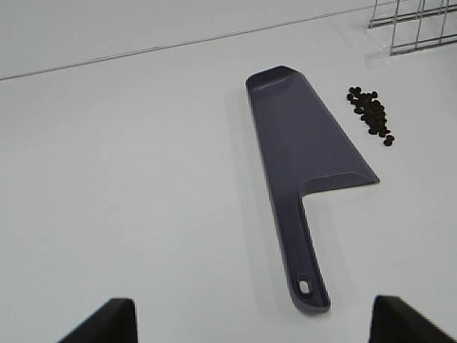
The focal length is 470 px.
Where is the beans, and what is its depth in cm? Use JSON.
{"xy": [372, 111], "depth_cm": 55.9}
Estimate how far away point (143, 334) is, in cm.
39.7
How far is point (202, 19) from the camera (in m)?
0.72
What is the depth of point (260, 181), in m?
0.50
